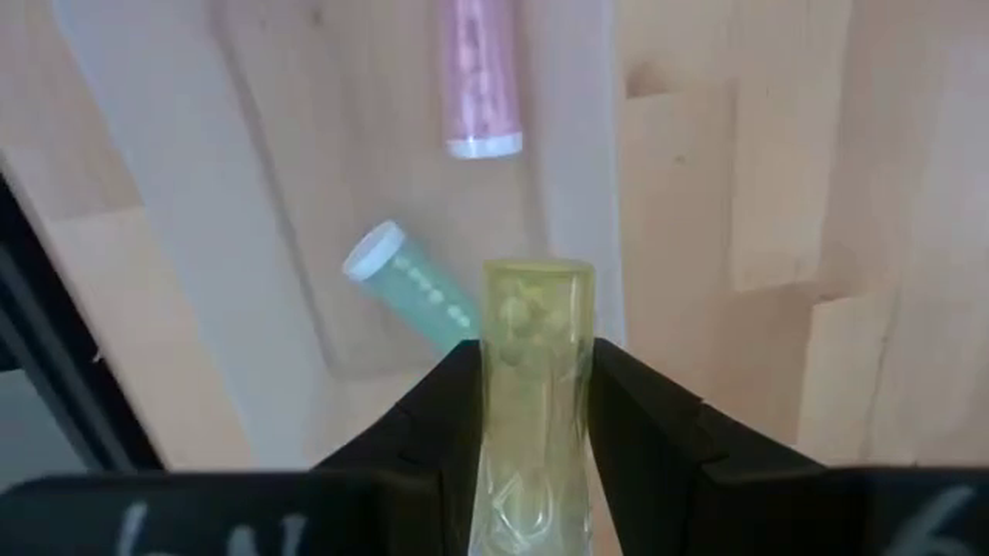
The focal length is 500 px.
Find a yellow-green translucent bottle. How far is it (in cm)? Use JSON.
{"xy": [538, 323], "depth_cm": 9.7}
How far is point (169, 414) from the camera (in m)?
0.224
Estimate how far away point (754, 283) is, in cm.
23.7
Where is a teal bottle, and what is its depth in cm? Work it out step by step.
Position in the image: (411, 291)
Opposite edges: (398, 311), (440, 266)
Size in pixels = √((440 − 398)² + (311 − 266)²) = 62 px
True size ≈ 2.6 cm
Depth = focal length × true size / size in pixels = 500 × 2.6 / 62 = 21.0 cm
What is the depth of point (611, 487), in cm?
8.9
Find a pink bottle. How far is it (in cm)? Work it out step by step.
Position in the image: (481, 77)
Opposite edges: (442, 79), (516, 78)
Size in pixels = √((516 − 442)² + (79 − 78)²) = 74 px
True size ≈ 2.8 cm
Depth = focal length × true size / size in pixels = 500 × 2.8 / 74 = 18.9 cm
